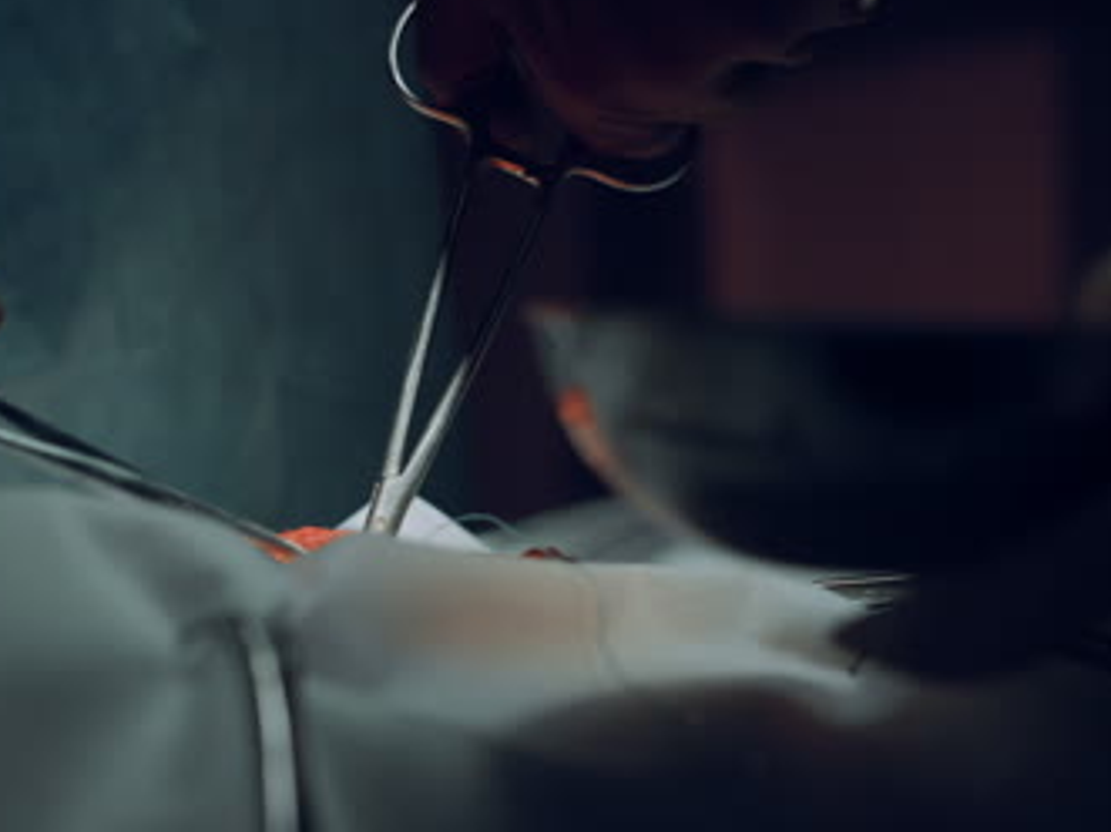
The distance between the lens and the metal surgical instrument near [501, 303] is 32.9 cm.
